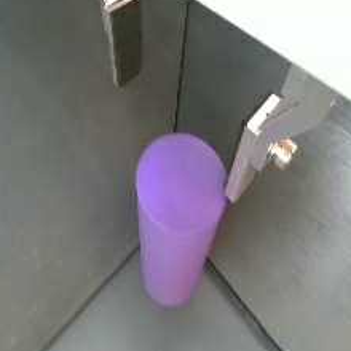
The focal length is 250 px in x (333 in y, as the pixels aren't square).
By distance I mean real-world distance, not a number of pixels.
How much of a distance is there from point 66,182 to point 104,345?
97mm

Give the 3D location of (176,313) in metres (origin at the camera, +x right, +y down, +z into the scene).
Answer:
(0.000, 0.083, 0.201)

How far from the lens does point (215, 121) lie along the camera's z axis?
213 millimetres

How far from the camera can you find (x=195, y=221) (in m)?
0.126

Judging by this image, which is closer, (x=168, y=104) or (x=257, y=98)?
(x=257, y=98)

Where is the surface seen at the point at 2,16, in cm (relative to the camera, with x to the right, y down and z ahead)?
(-10.8, -7.4, 14.7)

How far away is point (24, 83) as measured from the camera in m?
0.157

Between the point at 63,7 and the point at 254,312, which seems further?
the point at 254,312

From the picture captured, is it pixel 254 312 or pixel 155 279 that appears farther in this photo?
pixel 254 312

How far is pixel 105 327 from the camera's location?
0.191m

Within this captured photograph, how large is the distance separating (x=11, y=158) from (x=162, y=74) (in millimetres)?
127

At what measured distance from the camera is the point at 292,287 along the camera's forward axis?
0.606 feet

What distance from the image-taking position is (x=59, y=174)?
0.173 metres

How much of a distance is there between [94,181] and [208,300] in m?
0.117

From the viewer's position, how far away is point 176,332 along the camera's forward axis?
0.640 ft

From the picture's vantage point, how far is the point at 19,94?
155 mm

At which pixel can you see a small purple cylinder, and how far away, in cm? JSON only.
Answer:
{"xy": [176, 222], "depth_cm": 12.5}

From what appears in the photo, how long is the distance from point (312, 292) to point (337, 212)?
0.148 feet
